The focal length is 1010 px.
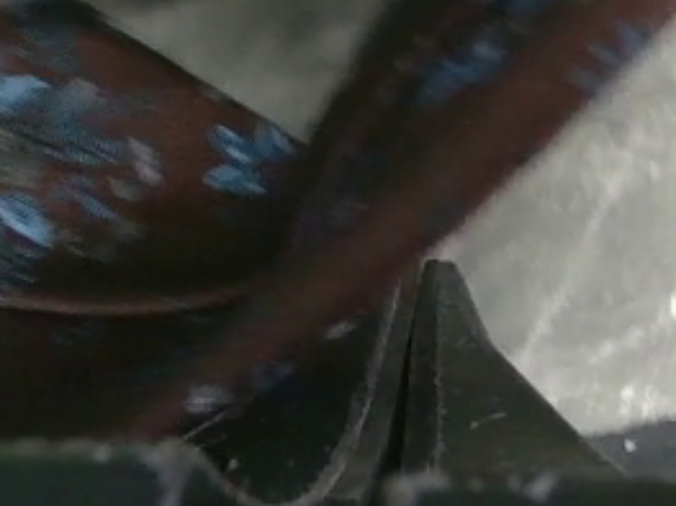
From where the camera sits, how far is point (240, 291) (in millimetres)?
134

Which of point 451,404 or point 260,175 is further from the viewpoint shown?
point 260,175

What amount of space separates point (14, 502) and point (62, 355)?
0.309 feet

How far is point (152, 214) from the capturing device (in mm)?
129

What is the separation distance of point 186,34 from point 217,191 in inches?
0.80

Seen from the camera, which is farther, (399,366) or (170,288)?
(170,288)

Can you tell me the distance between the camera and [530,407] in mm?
91

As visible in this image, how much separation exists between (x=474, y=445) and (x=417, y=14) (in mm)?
69

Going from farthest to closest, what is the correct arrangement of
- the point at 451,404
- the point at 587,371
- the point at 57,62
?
the point at 587,371 → the point at 57,62 → the point at 451,404

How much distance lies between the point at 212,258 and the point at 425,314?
31 mm

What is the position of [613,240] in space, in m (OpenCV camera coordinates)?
(0.046, -0.002, 0.164)

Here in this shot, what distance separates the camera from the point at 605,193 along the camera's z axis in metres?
0.16

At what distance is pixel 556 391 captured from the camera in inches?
6.81

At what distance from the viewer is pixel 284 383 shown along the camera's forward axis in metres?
0.10

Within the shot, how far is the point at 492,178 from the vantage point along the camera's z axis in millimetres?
107

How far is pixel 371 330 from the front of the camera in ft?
0.37

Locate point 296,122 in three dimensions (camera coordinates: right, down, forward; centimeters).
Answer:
(-0.5, -1.8, 13.8)

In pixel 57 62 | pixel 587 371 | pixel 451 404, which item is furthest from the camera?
pixel 587 371

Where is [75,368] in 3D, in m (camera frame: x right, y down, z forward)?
(-0.031, 0.014, 0.128)

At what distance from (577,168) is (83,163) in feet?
0.25

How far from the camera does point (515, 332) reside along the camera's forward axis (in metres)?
0.17

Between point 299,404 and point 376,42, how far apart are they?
0.203 ft
